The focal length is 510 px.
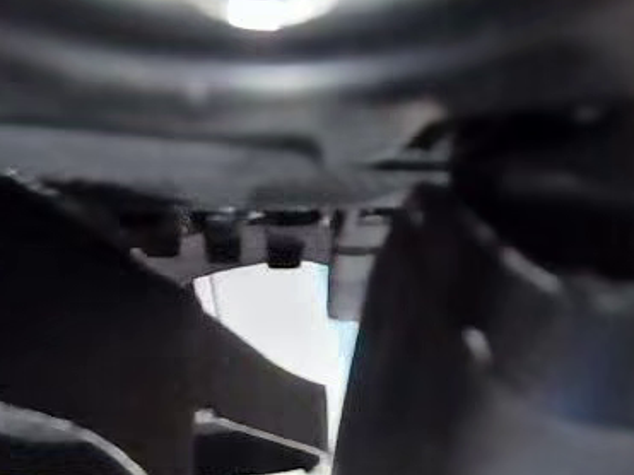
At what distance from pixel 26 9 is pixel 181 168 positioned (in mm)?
20

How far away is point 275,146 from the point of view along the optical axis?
53 millimetres

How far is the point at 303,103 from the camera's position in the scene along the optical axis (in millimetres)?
50

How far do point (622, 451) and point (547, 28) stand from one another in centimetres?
3.5

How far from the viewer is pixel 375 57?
0.156ft

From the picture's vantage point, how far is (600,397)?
40 millimetres

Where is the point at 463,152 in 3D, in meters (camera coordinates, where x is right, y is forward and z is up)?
(0.015, 0.055, 0.008)

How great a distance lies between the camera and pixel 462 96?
5.1 cm

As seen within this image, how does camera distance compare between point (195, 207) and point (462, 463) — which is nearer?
point (462, 463)

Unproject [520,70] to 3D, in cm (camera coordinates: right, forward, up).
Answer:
(1.8, 5.0, 1.4)

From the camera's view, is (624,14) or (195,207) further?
(195,207)

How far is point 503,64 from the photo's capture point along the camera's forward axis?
0.160ft

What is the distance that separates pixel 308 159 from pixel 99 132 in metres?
0.022

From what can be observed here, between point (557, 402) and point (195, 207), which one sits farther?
point (195, 207)

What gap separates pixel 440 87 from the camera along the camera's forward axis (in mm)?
50

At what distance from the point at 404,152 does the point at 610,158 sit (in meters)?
0.018

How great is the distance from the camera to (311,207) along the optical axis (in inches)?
2.61

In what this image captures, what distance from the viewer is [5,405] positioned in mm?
85

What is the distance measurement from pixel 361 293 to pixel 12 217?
0.069m

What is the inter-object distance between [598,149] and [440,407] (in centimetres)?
2.8

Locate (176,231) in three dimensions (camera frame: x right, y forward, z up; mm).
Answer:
(-23, 81, 1)
